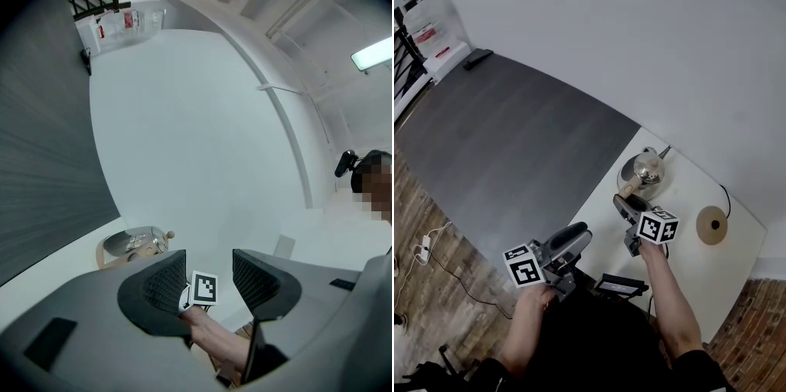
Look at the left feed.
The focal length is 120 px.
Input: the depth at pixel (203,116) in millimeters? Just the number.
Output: 599
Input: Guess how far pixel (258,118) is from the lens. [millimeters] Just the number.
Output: 693
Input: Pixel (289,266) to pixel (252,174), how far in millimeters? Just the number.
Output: 714
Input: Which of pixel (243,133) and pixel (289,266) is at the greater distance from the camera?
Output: pixel (243,133)
